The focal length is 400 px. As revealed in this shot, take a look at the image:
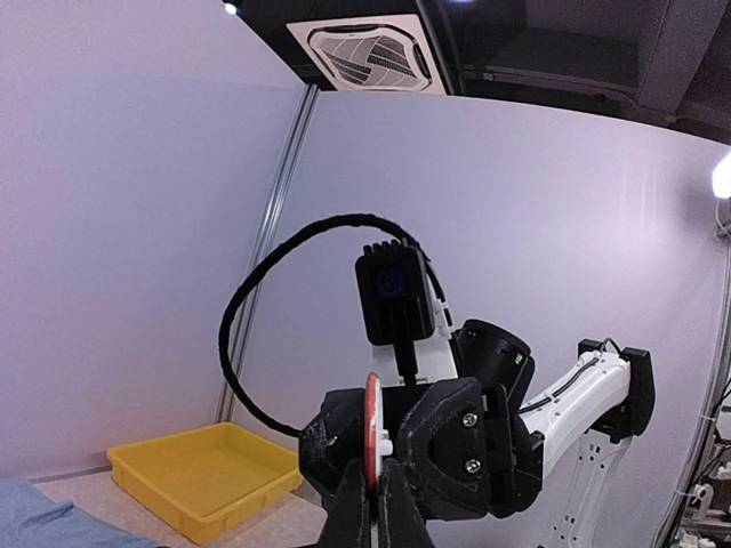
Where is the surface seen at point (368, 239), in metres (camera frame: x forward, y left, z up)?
(0.864, -0.004, 0.076)

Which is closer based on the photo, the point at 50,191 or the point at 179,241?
the point at 50,191

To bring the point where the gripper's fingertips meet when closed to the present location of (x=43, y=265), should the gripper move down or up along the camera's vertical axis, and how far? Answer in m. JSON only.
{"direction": "up", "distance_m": 0.064}

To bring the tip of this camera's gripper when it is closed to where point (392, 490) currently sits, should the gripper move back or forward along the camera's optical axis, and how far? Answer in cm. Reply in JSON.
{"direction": "back", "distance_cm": 1.9}

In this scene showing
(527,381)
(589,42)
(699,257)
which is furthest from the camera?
(589,42)

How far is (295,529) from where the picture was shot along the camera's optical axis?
614 millimetres

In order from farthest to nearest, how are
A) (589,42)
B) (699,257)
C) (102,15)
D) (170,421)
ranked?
1. (589,42)
2. (170,421)
3. (699,257)
4. (102,15)

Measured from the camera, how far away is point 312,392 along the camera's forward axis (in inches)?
33.76

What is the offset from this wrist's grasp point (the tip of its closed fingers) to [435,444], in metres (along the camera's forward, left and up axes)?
(0.071, -0.029, -0.024)

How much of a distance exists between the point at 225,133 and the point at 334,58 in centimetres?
225.9

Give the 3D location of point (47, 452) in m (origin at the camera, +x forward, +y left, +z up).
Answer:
(0.480, 0.534, -0.298)

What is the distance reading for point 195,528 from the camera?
1.561ft

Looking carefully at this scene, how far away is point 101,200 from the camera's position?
1.773 feet

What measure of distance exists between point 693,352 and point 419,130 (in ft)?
2.435

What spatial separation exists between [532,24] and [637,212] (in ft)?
8.270

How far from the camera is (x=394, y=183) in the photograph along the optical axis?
0.863 metres

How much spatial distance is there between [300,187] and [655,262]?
2.619 ft

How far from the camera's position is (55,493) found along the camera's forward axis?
1.435 ft

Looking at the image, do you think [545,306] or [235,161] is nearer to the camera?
[545,306]

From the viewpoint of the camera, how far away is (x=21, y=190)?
0.407 m

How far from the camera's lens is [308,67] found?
2991mm

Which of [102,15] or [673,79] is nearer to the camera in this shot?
[102,15]

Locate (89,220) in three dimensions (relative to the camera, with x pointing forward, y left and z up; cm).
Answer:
(52.8, 43.5, 8.4)

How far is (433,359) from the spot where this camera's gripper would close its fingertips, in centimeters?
12.3

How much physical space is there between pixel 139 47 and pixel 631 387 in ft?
2.816

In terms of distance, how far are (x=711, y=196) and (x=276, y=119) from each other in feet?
3.248

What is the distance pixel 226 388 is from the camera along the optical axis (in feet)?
3.016
